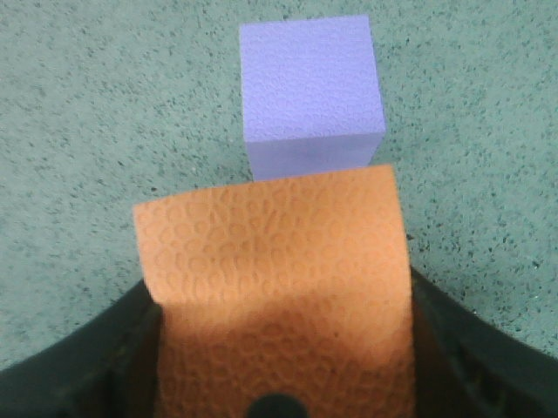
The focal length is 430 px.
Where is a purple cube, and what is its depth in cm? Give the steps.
Location: (315, 119)
Opposite edges: (243, 102), (379, 91)
Size in pixels = sqrt((379 - 243)^2 + (102 - 91)^2) = 136 px
Real size: about 5.8 cm
Distance = focal length * real size / size in pixels = 430 * 5.8 / 136 = 18.3 cm
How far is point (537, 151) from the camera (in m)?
0.24
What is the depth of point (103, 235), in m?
0.23
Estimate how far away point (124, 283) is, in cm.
22.1
